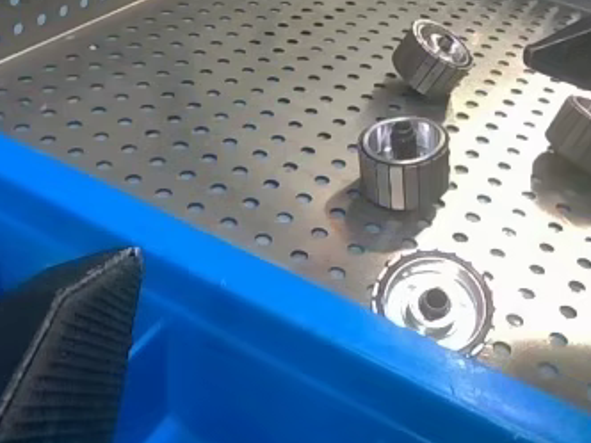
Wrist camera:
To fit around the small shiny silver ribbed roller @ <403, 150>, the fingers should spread 1.4 in.
